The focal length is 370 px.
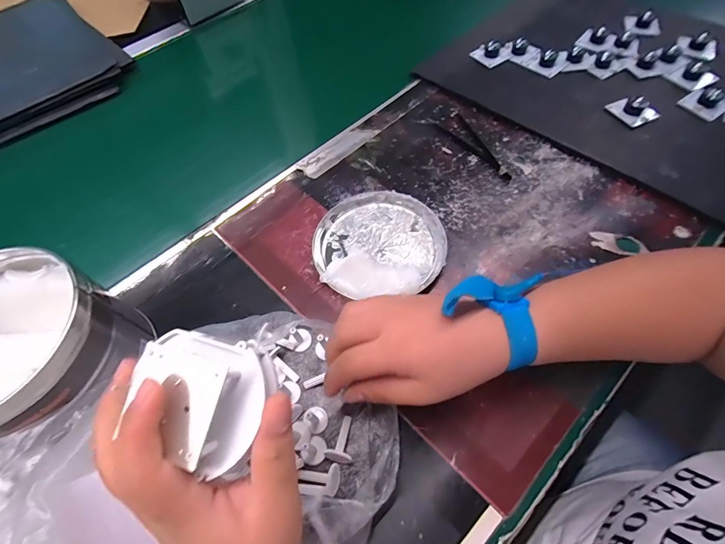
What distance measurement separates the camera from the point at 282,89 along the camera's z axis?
897 mm

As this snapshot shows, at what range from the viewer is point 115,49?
23.07 inches

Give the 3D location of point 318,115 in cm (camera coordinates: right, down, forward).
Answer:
(-11.2, -40.0, 94.3)

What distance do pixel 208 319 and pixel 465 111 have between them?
395 millimetres

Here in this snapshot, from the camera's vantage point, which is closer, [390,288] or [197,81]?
[390,288]

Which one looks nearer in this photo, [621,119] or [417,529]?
[417,529]

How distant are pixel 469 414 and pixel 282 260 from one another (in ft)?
0.72

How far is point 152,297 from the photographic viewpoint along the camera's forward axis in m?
0.36

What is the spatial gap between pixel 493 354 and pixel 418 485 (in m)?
0.12

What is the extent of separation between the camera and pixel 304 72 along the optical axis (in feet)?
2.91

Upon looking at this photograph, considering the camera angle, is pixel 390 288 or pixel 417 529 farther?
pixel 390 288

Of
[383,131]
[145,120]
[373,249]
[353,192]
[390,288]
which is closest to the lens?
[390,288]

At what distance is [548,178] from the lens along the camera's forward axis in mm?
403

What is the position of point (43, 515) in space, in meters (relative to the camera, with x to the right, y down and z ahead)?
(-0.160, 0.122, 0.185)

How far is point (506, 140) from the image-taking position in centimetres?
44.2

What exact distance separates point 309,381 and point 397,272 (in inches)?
4.84

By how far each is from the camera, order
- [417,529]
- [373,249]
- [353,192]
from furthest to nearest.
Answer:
[353,192] → [373,249] → [417,529]

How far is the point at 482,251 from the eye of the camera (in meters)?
0.36

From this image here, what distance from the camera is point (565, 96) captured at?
473 millimetres

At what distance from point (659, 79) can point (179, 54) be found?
748 millimetres

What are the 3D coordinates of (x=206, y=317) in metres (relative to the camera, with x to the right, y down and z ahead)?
(-0.144, 0.042, 0.342)

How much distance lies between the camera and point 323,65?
2.878ft

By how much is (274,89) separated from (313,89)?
0.09 m
